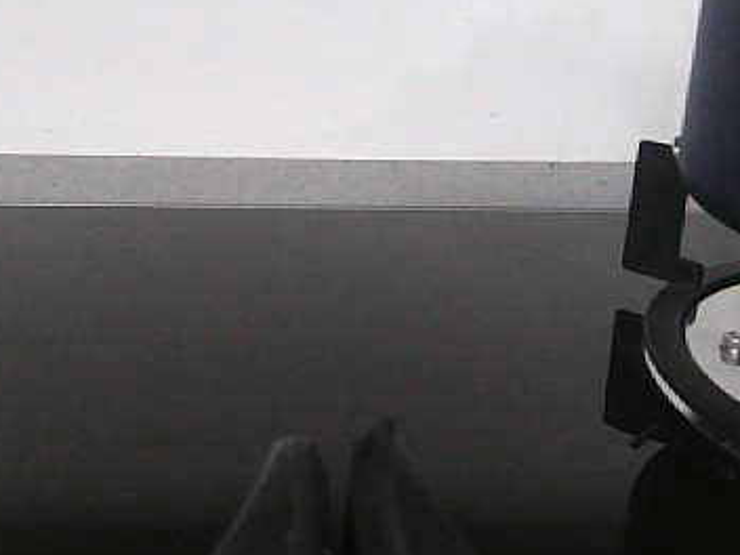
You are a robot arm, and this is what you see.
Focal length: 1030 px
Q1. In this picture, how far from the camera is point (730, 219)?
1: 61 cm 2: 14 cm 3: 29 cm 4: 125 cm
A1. 3: 29 cm

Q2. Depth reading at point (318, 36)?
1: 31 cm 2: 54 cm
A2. 2: 54 cm

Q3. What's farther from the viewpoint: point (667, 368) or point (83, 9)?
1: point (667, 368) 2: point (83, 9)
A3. 2: point (83, 9)

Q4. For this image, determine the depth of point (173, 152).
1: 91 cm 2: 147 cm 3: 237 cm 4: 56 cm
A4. 4: 56 cm

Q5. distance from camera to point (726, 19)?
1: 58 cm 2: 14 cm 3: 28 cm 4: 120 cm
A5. 3: 28 cm

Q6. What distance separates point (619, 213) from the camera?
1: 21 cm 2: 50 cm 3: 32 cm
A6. 2: 50 cm

